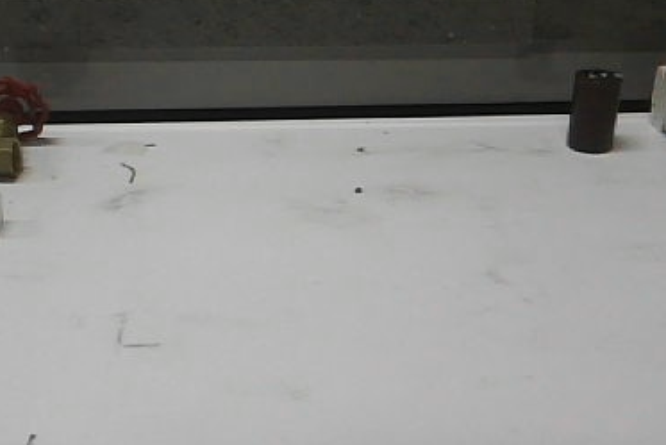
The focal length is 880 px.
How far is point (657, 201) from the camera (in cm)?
53.2
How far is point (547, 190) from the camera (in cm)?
54.6
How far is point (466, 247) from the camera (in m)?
0.483
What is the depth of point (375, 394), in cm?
37.0
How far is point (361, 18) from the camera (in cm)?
62.2
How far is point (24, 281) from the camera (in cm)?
45.6
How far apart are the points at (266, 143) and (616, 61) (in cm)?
26.9
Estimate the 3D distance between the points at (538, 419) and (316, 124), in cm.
34.3
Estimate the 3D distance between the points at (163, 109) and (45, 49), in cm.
9.5
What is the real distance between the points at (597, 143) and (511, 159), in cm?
5.8
